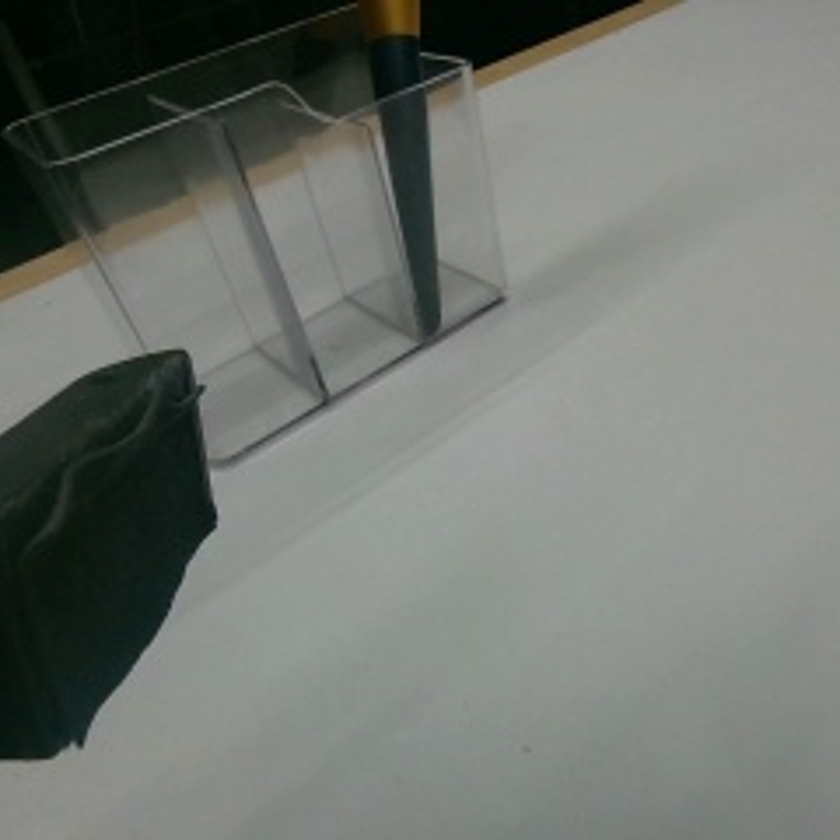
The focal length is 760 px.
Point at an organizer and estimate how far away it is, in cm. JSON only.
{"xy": [208, 169], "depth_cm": 20.0}
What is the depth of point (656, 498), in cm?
20.0
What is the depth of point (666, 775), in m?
0.145
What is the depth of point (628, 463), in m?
0.212
